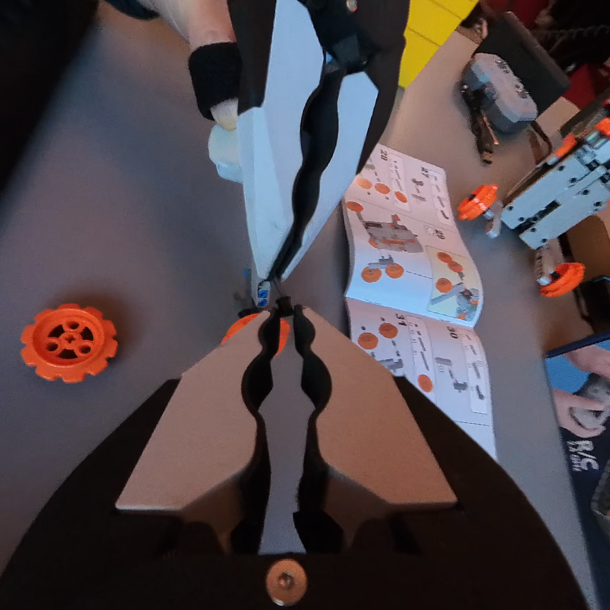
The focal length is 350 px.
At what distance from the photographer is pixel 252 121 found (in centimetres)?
13.6

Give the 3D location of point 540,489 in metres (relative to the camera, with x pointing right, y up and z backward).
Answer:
(0.177, -0.141, -0.255)

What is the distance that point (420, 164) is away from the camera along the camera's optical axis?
375mm

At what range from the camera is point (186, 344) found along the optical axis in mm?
195

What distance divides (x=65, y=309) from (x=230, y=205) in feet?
0.43

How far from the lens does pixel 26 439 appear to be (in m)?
0.15

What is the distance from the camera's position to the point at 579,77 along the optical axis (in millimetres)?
2530

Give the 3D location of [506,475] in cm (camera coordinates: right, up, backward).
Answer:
(4.0, -3.5, -6.8)

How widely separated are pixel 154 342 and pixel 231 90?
0.13 meters

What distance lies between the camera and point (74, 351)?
16.4 cm

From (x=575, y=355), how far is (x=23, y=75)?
0.44 metres

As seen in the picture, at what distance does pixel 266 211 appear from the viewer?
0.15 m

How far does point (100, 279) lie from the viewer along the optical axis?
0.19 meters

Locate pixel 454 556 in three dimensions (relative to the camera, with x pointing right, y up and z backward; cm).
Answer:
(2.4, -4.1, -5.4)

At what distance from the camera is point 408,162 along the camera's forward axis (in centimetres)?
36.6

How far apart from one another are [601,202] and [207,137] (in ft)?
1.14

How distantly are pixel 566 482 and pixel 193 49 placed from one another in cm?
37.3

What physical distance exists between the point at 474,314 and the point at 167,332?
24.2 cm
